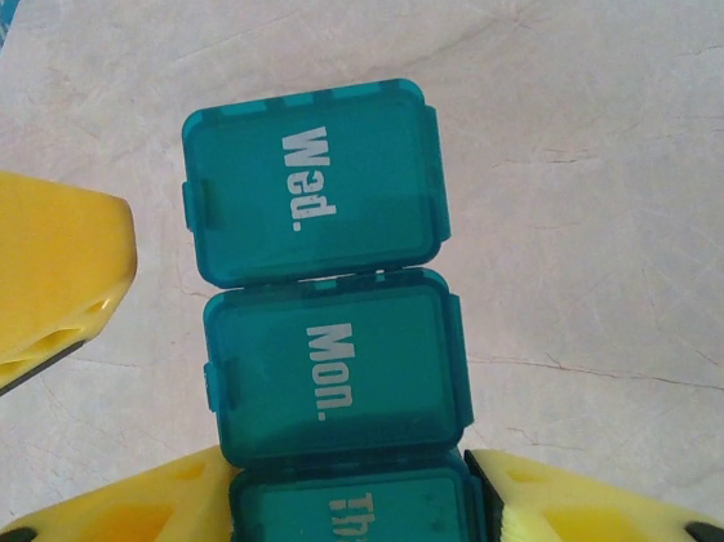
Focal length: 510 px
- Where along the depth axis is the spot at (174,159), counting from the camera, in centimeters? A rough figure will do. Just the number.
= 31
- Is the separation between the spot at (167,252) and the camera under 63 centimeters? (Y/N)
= Y
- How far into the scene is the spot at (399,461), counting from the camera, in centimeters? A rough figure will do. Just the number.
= 8
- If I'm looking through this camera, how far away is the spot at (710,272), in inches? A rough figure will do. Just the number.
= 7
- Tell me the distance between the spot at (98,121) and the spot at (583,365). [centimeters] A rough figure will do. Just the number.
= 35
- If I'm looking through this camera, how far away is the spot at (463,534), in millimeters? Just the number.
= 75
